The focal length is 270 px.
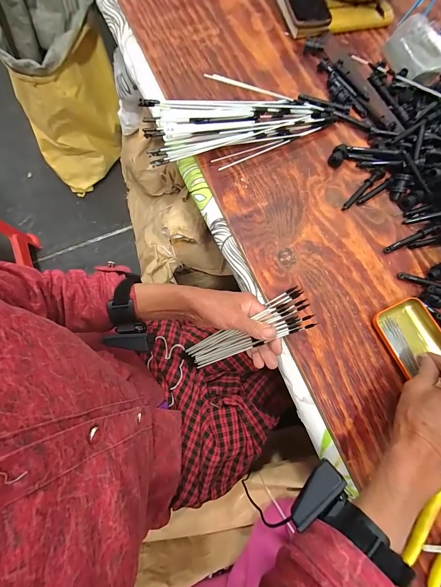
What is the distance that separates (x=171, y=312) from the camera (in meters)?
0.38

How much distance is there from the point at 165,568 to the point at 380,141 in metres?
0.99

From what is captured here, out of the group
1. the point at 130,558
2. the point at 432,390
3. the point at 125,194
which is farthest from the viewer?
the point at 125,194

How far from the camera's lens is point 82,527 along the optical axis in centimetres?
17.0

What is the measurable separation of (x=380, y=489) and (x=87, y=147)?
4.841ft

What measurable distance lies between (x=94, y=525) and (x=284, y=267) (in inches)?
13.76

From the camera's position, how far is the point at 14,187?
1336 mm

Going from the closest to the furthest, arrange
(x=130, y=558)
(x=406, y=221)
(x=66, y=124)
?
(x=130, y=558)
(x=406, y=221)
(x=66, y=124)

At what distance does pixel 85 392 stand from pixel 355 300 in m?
0.36

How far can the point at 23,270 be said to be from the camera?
1.064ft

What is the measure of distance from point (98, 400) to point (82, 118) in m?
1.24

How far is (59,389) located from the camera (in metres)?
0.21

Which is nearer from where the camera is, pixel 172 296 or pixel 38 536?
pixel 38 536

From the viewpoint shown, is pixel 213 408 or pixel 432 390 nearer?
pixel 432 390

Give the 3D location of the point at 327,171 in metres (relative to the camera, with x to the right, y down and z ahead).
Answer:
(0.185, -0.208, 0.461)

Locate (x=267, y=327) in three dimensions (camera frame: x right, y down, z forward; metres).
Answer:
(0.063, 0.046, 0.355)

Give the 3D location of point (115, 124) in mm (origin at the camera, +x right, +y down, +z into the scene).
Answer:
(-471, -760, 1237)

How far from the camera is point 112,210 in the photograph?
1351 millimetres

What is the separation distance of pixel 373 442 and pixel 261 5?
33.41 inches

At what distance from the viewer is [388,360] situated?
0.37 metres

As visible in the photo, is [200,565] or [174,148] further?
[200,565]

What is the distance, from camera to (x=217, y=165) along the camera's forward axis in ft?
1.50

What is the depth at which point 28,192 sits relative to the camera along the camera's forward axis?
1342 mm
